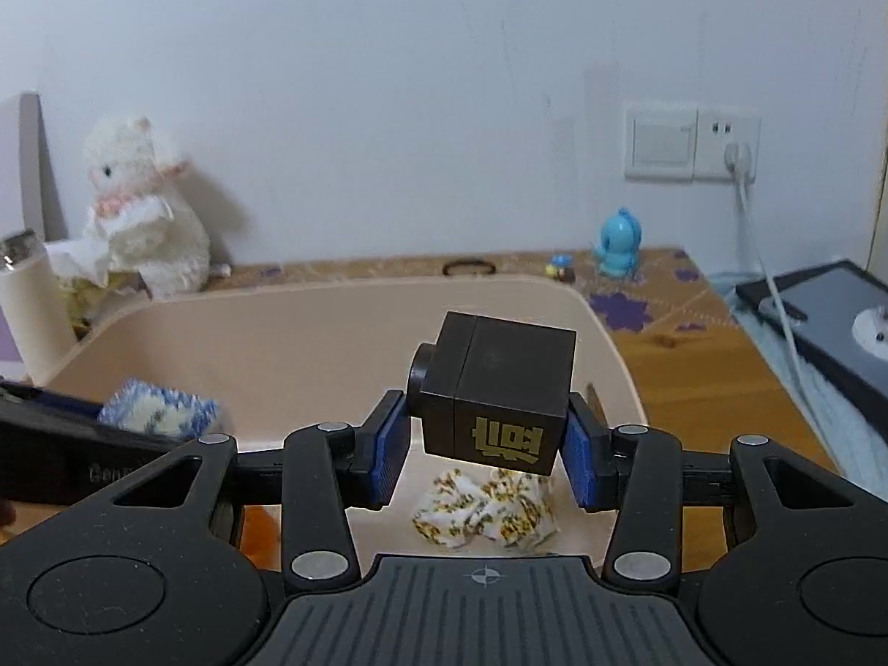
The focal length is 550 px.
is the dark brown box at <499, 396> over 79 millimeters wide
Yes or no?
No.

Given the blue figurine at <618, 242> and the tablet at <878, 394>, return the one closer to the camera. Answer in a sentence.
Of the blue figurine at <618, 242> and the tablet at <878, 394>, nearest the camera position is the tablet.

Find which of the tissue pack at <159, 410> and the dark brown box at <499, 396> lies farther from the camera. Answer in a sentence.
Depth comparison of the tissue pack at <159, 410> and the dark brown box at <499, 396>: the farther is the tissue pack.

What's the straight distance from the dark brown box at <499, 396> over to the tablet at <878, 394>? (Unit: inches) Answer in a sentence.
As the crow flies, the dark brown box at <499, 396> to the tablet at <878, 394> is 19.3 inches.

